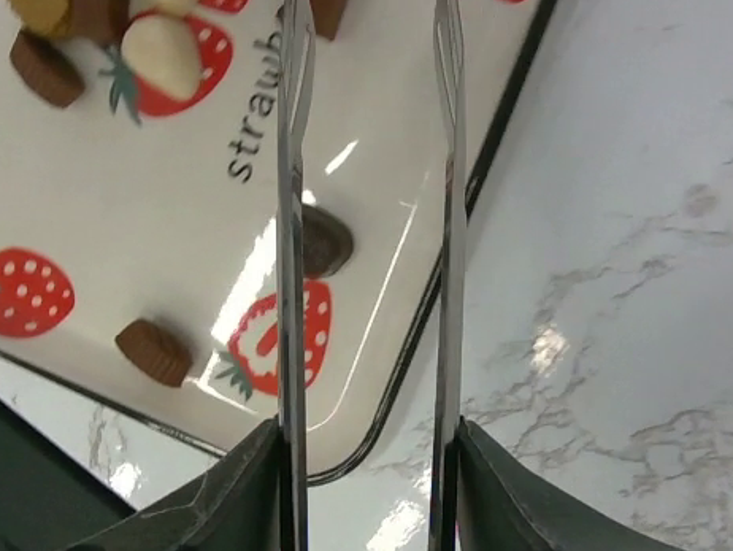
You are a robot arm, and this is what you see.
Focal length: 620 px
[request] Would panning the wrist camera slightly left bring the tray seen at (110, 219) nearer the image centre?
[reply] Yes
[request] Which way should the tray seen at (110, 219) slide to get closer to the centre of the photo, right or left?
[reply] Right
